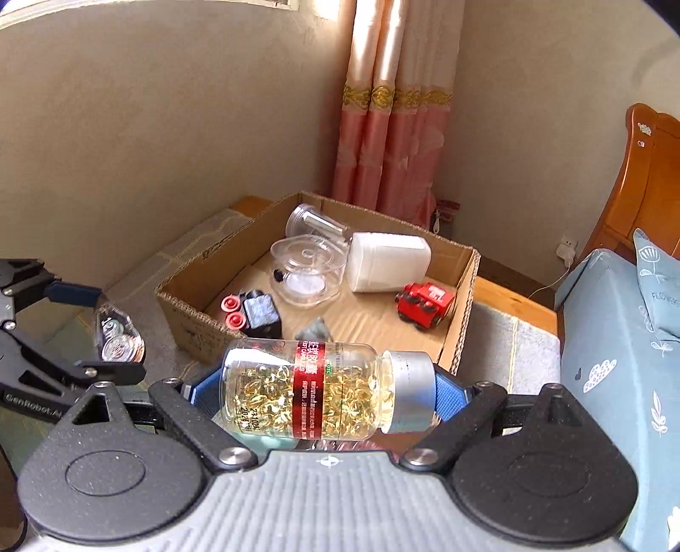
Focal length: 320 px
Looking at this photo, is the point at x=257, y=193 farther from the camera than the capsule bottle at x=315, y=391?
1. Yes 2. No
1.
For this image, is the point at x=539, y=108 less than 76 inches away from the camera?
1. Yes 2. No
1.
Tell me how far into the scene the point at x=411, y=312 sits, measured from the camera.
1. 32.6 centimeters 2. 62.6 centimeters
1.
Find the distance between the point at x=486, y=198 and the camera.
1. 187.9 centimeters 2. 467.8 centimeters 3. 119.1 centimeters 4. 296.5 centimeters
3.
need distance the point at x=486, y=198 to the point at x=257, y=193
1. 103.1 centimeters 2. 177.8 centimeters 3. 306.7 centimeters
1.
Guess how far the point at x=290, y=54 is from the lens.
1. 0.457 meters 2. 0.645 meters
1.
